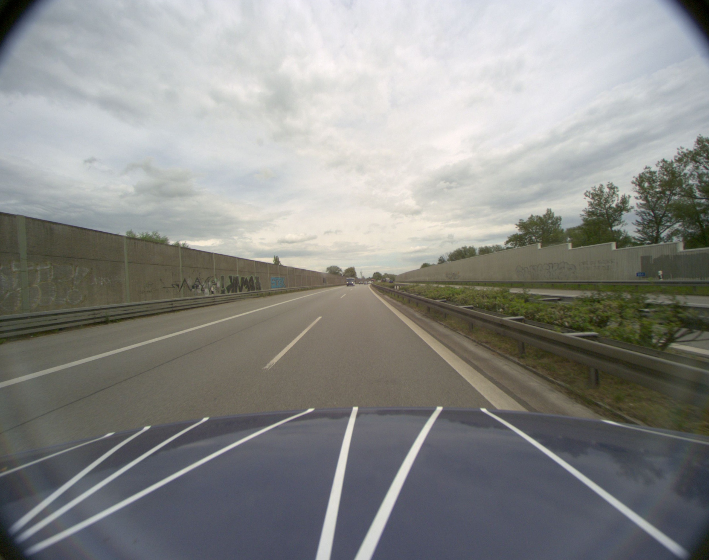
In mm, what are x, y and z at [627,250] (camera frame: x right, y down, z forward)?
(19018, -2250, 17463)

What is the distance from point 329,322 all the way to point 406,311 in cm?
453

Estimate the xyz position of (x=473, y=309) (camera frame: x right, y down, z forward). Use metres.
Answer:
(3.24, 0.74, 6.86)

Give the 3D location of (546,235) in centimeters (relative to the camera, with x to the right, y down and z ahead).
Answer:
(4451, -1095, 5823)

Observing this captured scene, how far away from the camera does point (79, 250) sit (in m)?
11.0

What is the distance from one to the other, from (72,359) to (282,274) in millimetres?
32591

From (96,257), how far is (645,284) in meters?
29.6

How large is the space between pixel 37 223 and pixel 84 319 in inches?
161

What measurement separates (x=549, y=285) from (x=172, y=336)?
2865cm

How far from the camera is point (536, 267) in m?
26.4

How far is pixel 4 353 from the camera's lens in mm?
6509

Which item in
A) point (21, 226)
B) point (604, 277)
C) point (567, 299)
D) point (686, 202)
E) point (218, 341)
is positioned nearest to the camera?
point (218, 341)

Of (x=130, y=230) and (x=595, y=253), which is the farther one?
(x=130, y=230)

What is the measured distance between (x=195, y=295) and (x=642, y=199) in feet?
207

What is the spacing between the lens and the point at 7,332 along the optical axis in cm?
731

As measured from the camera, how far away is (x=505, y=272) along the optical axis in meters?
32.2

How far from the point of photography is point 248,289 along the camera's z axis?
26.9 meters

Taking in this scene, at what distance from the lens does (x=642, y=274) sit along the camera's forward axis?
1636 cm

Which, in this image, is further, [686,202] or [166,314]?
[686,202]

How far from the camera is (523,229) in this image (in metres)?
66.1

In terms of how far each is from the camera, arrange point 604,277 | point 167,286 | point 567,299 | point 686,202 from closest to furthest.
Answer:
point 567,299
point 167,286
point 604,277
point 686,202

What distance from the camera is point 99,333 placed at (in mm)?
8869

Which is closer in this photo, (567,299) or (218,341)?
(218,341)
